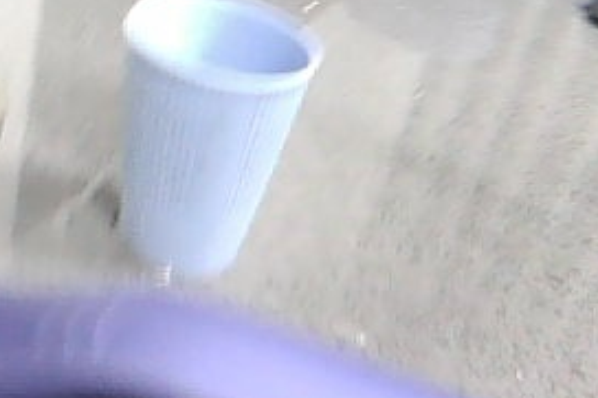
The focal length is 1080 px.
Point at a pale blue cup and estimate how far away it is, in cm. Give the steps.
Position in the image: (187, 141)
Endpoints: (128, 99), (276, 161)
Span in pixels = √((276 - 128)² + (161 - 99)²) = 160 px
Actual span ≈ 6.8 cm
Distance = focal length × actual span / span in pixels = 1080 × 6.8 / 160 = 45.9 cm
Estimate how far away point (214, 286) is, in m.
0.489
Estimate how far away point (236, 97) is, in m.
0.430
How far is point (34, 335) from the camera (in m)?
0.218
